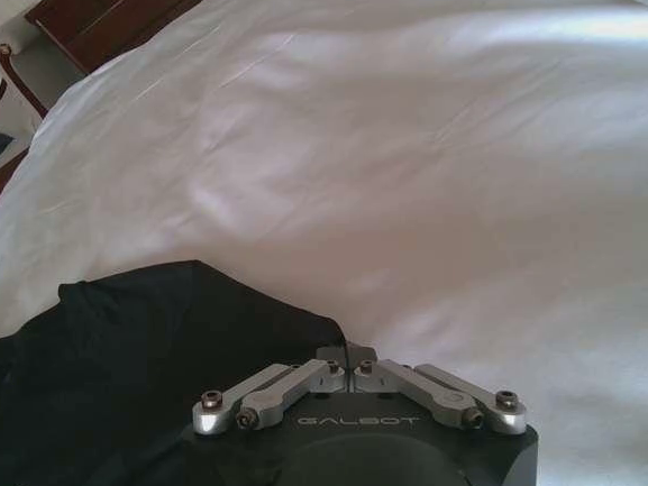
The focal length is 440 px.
1. Give me the range from the camera to the surface at [462, 282]. No need to be exact. Use a full sentence.
The depth of the surface at [462, 282] is 24 centimetres.
2. Give me the range from the camera to the surface at [511, 66]. No need to be exact. Use a full sentence.
The depth of the surface at [511, 66] is 33 centimetres.
3. Give me the range from the camera to the surface at [545, 375]. No need to be exact. Use a full sentence.
The depth of the surface at [545, 375] is 18 centimetres.
